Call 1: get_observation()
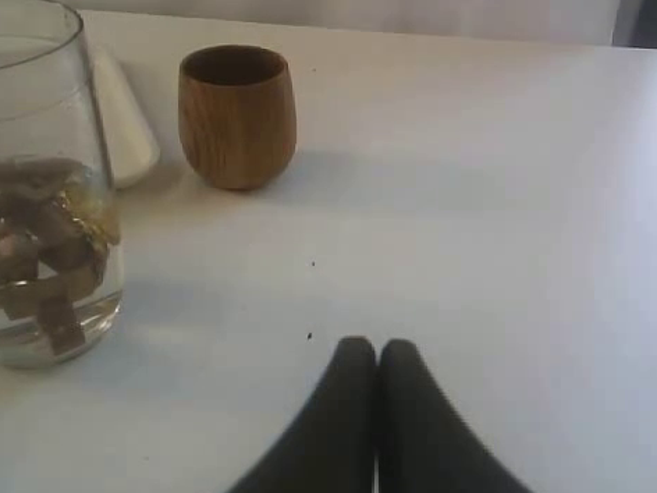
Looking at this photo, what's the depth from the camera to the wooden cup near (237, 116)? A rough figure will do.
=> That's 42 centimetres.
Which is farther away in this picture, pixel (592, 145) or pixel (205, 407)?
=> Pixel (592, 145) is more distant.
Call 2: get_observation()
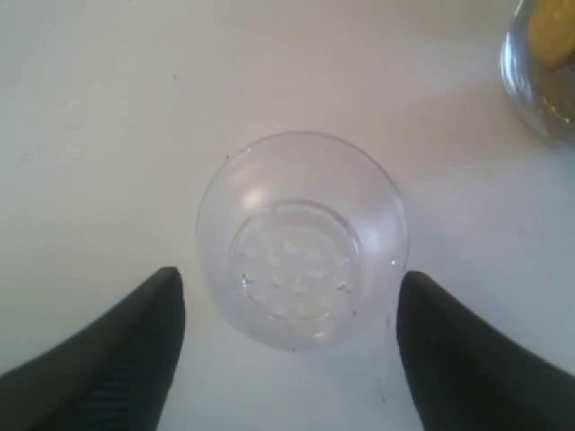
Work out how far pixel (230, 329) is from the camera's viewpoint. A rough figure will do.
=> Approximately 21 centimetres.
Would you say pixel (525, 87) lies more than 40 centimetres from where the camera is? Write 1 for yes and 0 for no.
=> 0
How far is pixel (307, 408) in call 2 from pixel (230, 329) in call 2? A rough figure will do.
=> Around 5 centimetres.
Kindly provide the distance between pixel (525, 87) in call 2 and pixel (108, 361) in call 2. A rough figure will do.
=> 18 centimetres or so.
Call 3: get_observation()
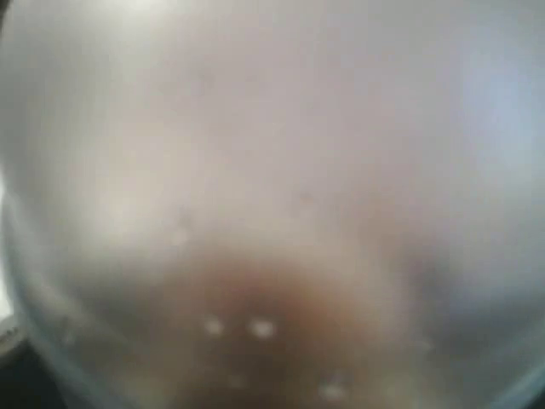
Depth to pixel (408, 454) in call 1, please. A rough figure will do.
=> Pixel (408, 454) in call 1 sits about 8 centimetres away.
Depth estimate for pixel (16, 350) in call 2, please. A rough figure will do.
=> Roughly 22 centimetres from the viewpoint.
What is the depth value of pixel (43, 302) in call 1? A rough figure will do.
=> The camera is 31 centimetres from pixel (43, 302) in call 1.
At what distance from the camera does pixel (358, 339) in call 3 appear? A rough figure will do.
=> Its depth is about 7 centimetres.
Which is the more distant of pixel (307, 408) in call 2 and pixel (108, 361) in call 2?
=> Pixel (307, 408) in call 2 is farther.
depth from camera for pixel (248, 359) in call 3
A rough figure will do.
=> I'd estimate 7 centimetres.
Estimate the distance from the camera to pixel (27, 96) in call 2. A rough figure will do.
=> 20 centimetres, roughly.
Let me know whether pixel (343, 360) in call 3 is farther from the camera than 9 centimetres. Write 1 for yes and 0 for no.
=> 0
